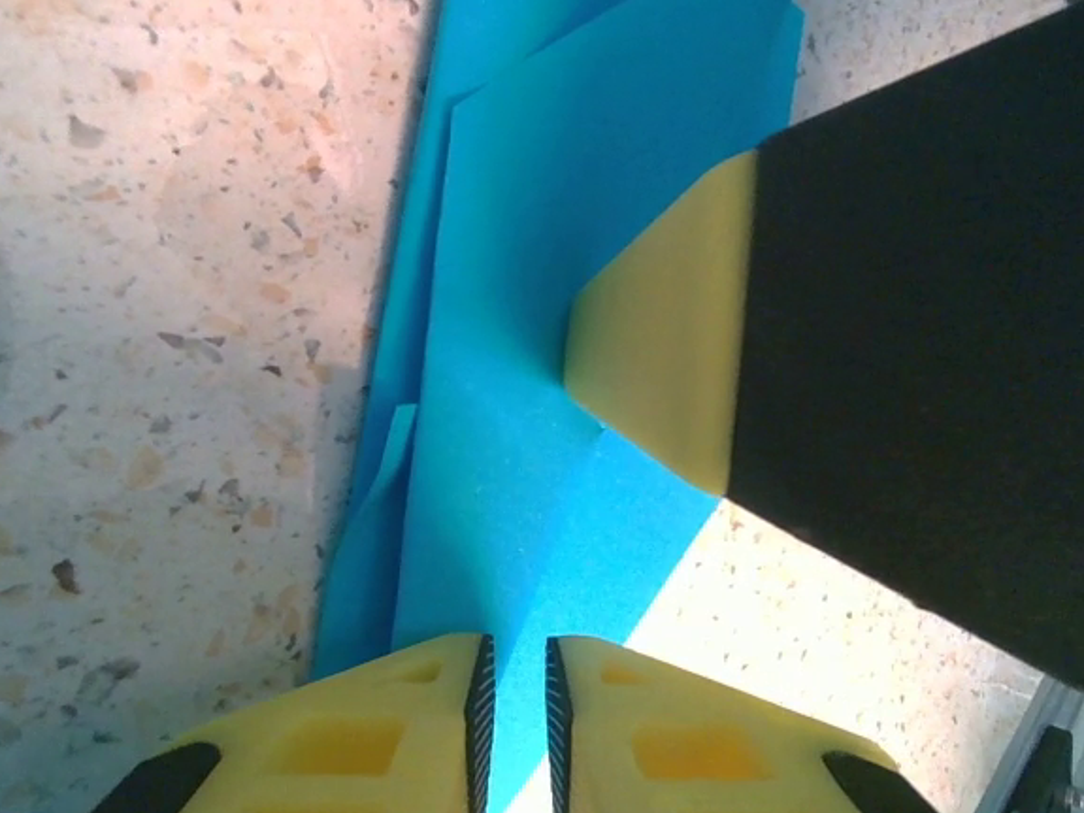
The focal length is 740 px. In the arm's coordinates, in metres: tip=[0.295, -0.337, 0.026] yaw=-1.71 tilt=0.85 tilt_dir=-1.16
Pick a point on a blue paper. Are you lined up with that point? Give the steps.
Blue paper: at (545, 527)
Going straight down, the gripper lands at: (448, 635)
Error right in the image ~ 0.019 m
Error up in the image ~ 0.013 m
Image right, in the arm's axes = (cos(yaw), sin(yaw)) = (cos(-1.71), sin(-1.71)) = (-0.139, -0.990)
Image up, in the arm's axes = (-sin(yaw), cos(yaw)) = (0.990, -0.139)
Move = error right * image right + error up * image up = 0.019 * (-0.139, -0.990) + 0.013 * (0.990, -0.139) = (0.010, -0.021) m
New position = tip + move = (0.295, -0.337) + (0.010, -0.021) = (0.305, -0.358) m
Distance to move = sqrt(0.010**2 + (-0.021)**2) = 0.023 m
Lined up (within 0.02 m)? 0.023 >= 0.02, so no
